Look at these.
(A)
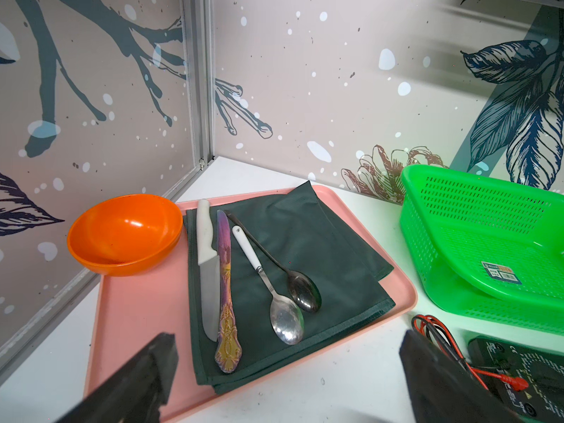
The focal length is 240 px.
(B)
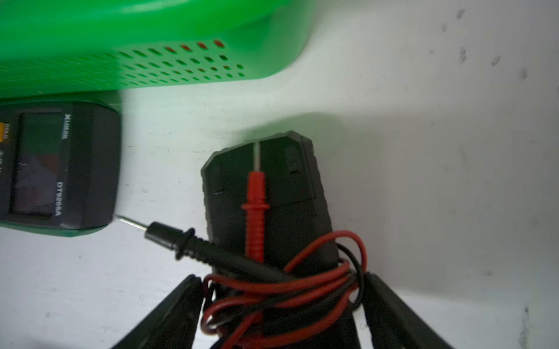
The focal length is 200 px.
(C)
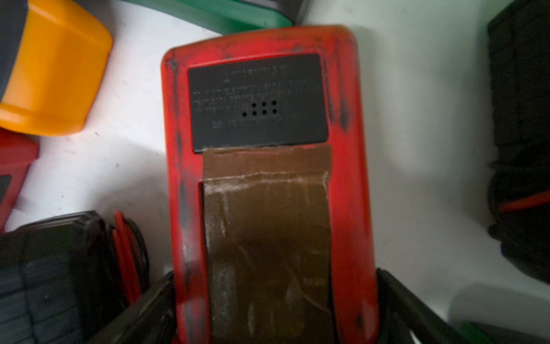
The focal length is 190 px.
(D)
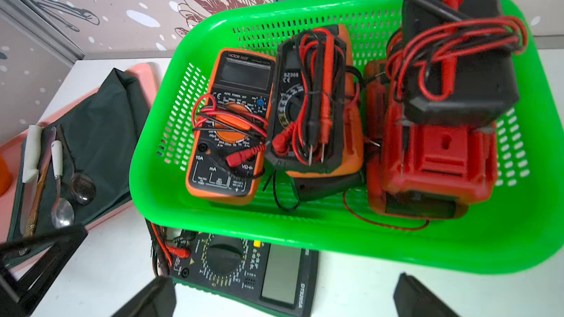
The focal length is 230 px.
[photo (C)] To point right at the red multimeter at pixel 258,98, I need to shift 0.7 cm left and 7.8 cm up.
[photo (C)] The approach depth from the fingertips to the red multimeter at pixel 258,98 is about 1.5 cm.
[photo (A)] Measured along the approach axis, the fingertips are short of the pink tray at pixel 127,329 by 10.2 cm.
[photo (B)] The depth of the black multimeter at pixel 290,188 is 9.5 cm.
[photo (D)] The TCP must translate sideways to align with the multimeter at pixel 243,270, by 4.3 cm left.
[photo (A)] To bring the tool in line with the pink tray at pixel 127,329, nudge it left.
